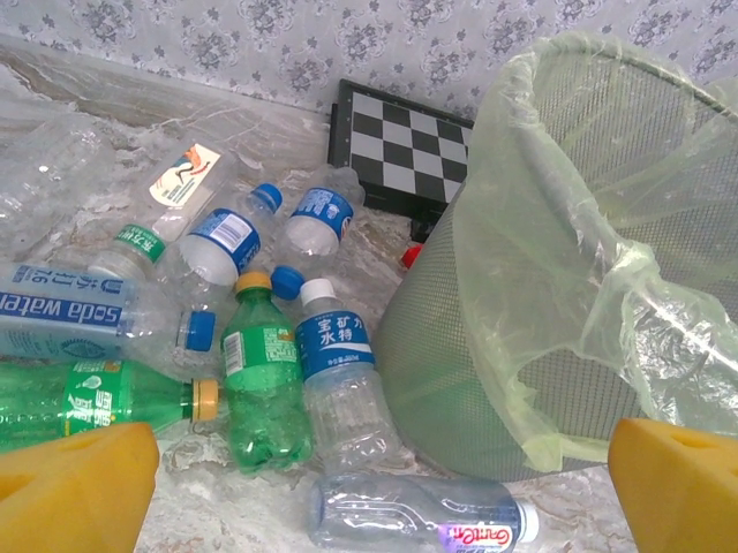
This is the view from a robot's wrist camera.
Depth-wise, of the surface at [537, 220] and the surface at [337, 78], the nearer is the surface at [537, 220].
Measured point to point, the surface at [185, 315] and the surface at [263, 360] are 77mm apart.
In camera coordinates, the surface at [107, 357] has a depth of 325mm.
